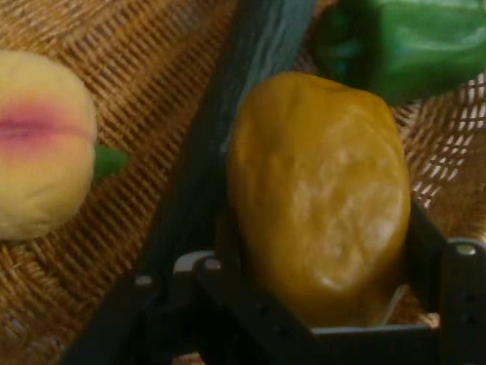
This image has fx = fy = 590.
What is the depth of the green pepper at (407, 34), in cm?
30.4
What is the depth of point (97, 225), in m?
0.285
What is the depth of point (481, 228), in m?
0.249
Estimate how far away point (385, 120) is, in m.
0.166
